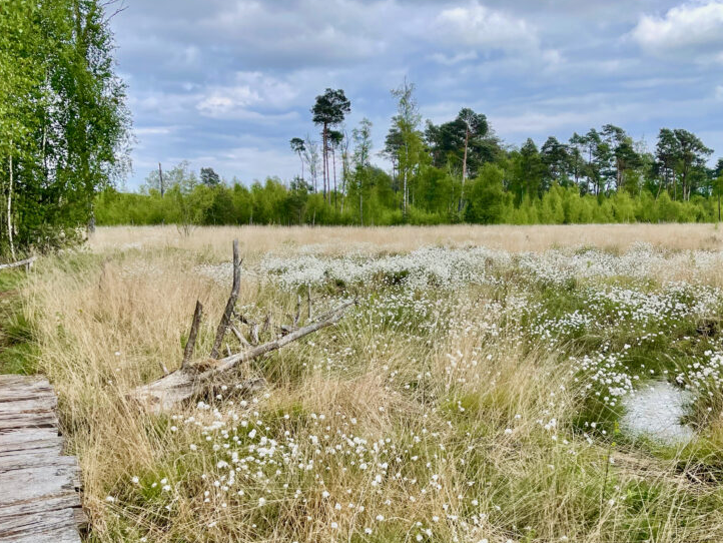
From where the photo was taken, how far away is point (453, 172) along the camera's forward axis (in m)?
55.7

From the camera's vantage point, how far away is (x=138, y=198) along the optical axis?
62942mm

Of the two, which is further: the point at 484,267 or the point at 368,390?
the point at 484,267

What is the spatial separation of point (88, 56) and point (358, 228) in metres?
16.9

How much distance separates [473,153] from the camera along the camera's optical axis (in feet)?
178

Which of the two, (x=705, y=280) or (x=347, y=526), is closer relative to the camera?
(x=347, y=526)

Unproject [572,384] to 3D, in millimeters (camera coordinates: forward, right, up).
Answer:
(6256, 2682, -1428)

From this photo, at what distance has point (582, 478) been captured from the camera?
13.0ft

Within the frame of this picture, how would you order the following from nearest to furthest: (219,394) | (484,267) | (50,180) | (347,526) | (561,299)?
(347,526) → (219,394) → (561,299) → (484,267) → (50,180)

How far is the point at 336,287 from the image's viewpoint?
13370mm

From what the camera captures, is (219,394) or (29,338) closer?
(219,394)

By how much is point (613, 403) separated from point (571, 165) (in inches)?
2694

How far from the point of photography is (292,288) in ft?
39.8

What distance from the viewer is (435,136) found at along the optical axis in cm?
6019

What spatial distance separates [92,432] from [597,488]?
4359 mm

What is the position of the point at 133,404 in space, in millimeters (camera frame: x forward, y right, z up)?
(4975, -2137, -1265)

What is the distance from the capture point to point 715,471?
416 cm

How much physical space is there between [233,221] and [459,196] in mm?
22136

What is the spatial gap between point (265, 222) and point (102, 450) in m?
49.8

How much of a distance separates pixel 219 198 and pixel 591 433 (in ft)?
160

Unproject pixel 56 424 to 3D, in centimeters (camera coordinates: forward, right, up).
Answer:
(426, -243, -123)

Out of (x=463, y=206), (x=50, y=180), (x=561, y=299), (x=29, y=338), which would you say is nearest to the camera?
(x=29, y=338)

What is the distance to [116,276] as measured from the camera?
10.7m
